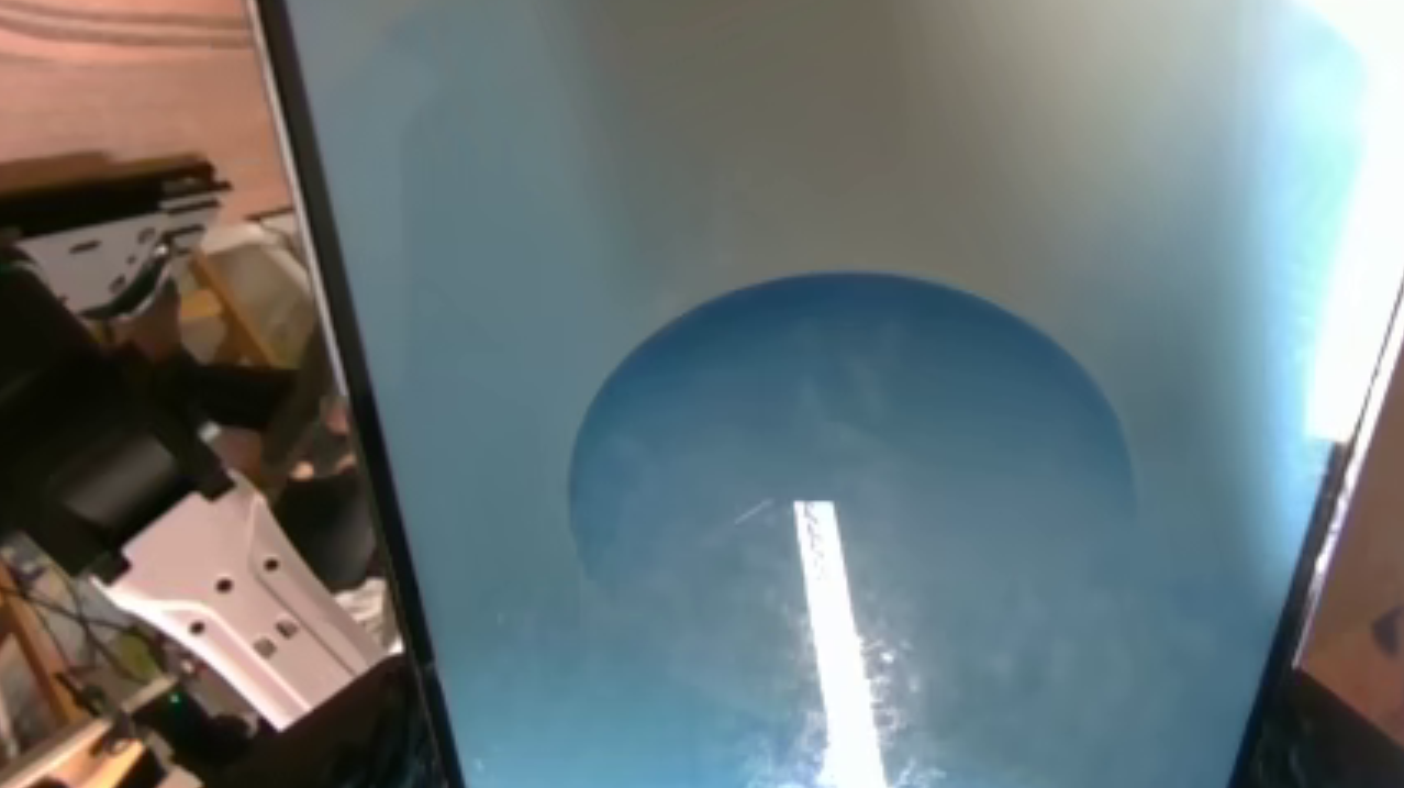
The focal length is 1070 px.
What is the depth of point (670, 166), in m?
0.067
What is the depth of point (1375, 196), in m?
0.067
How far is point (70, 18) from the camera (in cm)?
41.8
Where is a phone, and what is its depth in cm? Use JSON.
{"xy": [875, 150], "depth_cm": 6.6}
